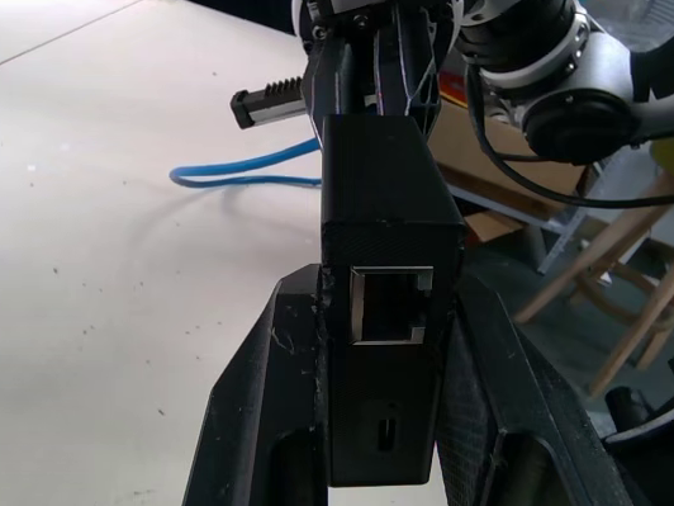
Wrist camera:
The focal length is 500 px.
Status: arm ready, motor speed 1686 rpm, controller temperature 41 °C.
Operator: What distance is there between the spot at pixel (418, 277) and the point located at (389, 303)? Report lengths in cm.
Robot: 0.6cm.
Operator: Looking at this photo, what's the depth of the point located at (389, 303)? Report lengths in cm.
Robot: 7.5cm.
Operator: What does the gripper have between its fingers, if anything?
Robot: It is holding a black rectangular block with a metal-edged square socket in it.
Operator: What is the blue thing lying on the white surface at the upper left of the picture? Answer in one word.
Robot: Cable
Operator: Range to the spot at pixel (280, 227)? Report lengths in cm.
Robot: 32.3cm.
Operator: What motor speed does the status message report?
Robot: 1686 rpm
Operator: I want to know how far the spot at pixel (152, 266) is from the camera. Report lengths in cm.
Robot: 26.2cm.
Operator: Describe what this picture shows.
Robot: A black gripper holds a black box-shaped part with a square socket over a white surface, with a blue cable, another robot arm and a wooden stool in the background.
